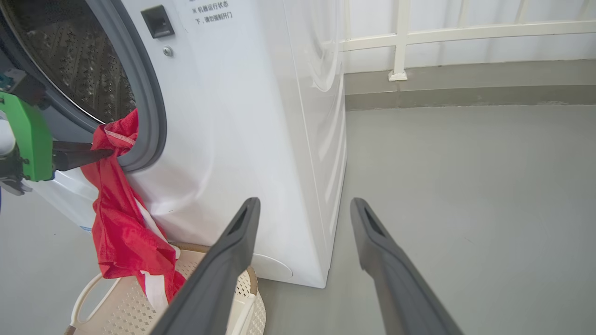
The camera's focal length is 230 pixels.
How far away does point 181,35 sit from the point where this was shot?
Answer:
7.2 in
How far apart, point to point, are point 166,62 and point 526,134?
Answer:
35.9 in
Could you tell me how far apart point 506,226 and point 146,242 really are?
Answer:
26.7 in
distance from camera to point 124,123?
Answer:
13.3 in
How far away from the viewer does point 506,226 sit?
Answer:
18.3 in
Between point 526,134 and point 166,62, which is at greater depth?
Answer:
point 526,134
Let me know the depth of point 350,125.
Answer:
32.8 in
